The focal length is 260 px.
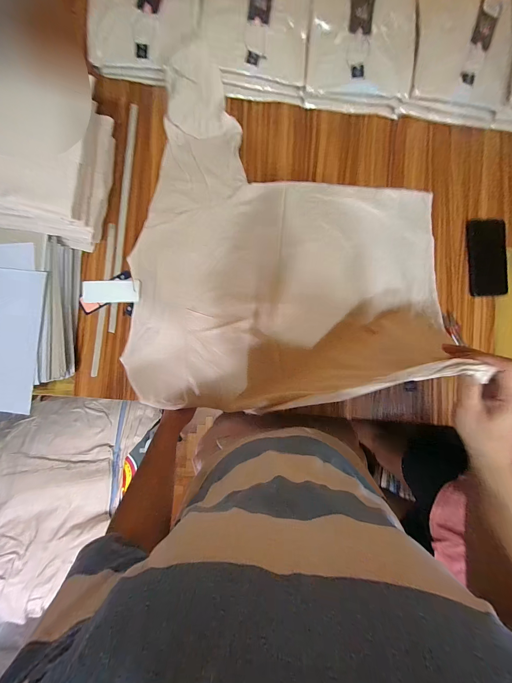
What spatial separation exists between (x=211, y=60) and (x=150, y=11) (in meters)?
0.140

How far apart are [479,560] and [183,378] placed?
517mm

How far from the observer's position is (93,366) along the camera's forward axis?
1.781 ft

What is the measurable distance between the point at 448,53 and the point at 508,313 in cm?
52.9

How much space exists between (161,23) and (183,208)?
328mm

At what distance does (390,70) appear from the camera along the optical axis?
510 millimetres

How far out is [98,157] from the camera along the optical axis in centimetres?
45.7

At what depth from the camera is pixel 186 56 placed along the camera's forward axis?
19.38 inches

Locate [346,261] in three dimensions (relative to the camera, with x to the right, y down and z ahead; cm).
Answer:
(19.2, -17.1, 56.3)

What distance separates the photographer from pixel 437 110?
1.771 ft

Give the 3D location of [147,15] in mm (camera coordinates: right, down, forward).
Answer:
(-202, -606, 493)

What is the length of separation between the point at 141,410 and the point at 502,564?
868mm

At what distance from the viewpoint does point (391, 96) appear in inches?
20.98

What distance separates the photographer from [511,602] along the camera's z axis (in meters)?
0.292

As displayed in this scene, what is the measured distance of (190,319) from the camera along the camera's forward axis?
0.552 m

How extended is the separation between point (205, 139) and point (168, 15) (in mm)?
203

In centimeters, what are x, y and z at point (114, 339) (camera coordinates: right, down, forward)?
(-29.4, -0.3, 55.0)

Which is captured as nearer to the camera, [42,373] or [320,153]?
[42,373]

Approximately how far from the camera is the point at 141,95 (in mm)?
556

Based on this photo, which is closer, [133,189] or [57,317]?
[57,317]
